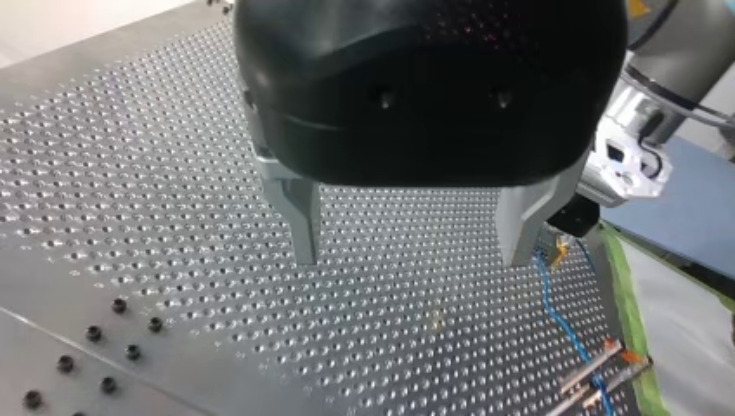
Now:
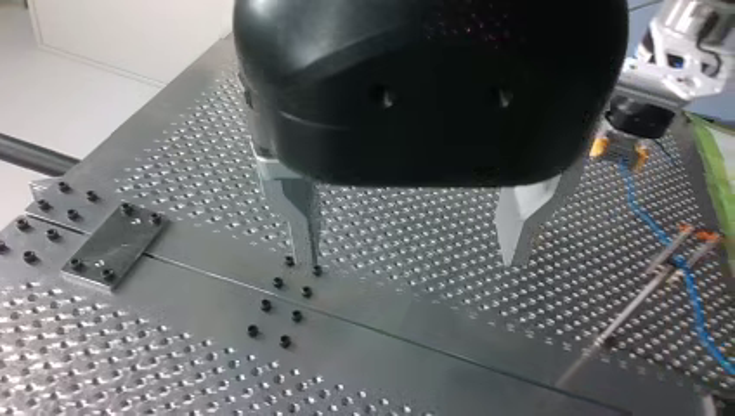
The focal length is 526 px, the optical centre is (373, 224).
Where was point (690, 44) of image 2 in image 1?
[632, 140]
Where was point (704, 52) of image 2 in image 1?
[646, 152]
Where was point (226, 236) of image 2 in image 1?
[41, 258]
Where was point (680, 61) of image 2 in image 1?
[620, 155]
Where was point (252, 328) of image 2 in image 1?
[35, 394]
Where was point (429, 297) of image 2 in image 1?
[299, 380]
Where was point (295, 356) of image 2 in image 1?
out of view
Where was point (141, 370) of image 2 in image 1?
out of view
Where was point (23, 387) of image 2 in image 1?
out of view
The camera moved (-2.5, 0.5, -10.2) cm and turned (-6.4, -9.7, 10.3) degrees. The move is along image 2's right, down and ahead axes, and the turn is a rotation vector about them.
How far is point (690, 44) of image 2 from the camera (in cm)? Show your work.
Same point in image 1: (632, 140)
Lens distortion: small
With the camera's turn undone = (632, 140) rotated by (6.4, 9.7, -10.3) degrees = (736, 5)
Parallax in x = 736 - 690 = 46 px
Pixels from centre = 736 - 373 = 363 px
Depth = (focal length · move right - pixels from centre · move ahead) / parallax = (526 · (-2.5) - 363 · (-10.2)) / 46 = (-1315 - (-3702.6)) / 46 = 2387.6 / 46 = 51.9 cm
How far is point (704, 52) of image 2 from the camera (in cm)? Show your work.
Same point in image 1: (646, 152)
Lens distortion: small
With the camera's turn undone = (646, 152) rotated by (6.4, 9.7, -10.3) degrees = (755, 16)
Parallax in x = 755 - 704 = 51 px
Pixels from centre = 755 - 373 = 382 px
Depth = (focal length · move right - pixels from centre · move ahead) / parallax = (526 · (-2.5) - 382 · (-10.2)) / 51 = (-1315 - (-3896.4)) / 51 = 2581.4 / 51 = 50.6 cm
